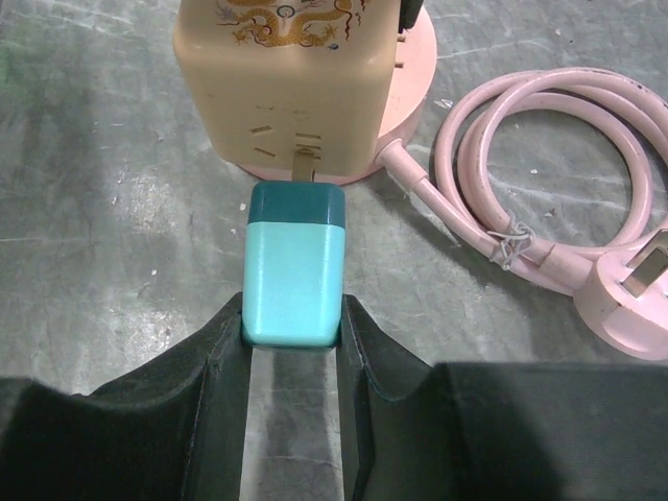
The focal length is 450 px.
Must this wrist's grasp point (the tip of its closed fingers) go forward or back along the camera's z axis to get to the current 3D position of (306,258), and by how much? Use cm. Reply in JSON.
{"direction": "back", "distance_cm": 3.1}

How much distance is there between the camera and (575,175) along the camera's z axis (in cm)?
19.9

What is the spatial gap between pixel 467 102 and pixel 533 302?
0.295 ft

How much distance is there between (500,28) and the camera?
222 millimetres

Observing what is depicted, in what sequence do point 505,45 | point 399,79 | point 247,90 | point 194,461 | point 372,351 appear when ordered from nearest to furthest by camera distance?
point 194,461 < point 372,351 < point 247,90 < point 399,79 < point 505,45

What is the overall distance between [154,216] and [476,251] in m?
0.13

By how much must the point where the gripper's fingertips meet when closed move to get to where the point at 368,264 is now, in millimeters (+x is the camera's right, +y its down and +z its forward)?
(26, -12, 35)

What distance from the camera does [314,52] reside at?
109mm

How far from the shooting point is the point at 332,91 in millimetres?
115

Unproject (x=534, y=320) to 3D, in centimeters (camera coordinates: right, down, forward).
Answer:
(7.8, 2.7, 17.9)

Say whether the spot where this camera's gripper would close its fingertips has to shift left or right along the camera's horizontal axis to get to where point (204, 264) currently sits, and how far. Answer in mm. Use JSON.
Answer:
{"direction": "left", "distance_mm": 41}

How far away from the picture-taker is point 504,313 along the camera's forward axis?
7.08 inches

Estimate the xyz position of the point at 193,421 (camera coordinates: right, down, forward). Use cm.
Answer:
(-2.0, 2.5, 6.5)

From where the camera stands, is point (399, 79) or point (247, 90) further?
point (399, 79)

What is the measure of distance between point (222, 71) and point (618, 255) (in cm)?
14.5

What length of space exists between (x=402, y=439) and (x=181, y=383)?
0.142 feet

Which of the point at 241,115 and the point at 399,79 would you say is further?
the point at 399,79

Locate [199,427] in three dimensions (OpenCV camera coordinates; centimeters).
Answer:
(-2.1, 2.7, 6.8)

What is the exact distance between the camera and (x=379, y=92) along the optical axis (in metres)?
0.12

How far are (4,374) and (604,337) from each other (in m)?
0.22

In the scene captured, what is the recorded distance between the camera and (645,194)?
191mm

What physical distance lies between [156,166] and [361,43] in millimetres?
120

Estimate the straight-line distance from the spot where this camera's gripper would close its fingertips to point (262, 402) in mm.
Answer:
45

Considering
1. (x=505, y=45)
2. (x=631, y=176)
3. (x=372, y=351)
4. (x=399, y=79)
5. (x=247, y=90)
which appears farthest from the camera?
(x=505, y=45)

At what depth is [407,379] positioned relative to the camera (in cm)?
7.9

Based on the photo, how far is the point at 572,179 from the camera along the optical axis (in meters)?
0.20

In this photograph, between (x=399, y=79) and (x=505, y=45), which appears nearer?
(x=399, y=79)
